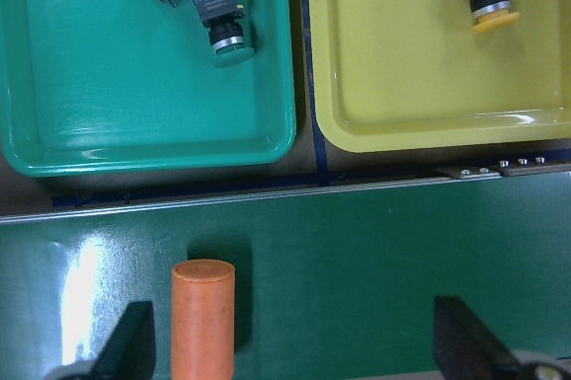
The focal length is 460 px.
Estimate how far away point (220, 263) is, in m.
0.349
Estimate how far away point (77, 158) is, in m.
0.401
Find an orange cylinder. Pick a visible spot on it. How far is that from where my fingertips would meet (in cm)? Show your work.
Where the fingertips would meet: at (291, 311), depth ~ 16.0 cm
Orange cylinder: at (203, 283), depth ~ 32.1 cm
Ahead = object depth - fingertip depth = 32.1 - 16.0 = 16.1 cm
Right of the fingertips ~ -5.1 cm
Down from the fingertips ~ 4.1 cm
Straight-line distance = sqrt(ahead**2 + right**2 + down**2) = sqrt(16.1**2 + (-5.1)**2 + 4.1**2) = 17.4 cm
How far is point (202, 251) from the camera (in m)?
0.355
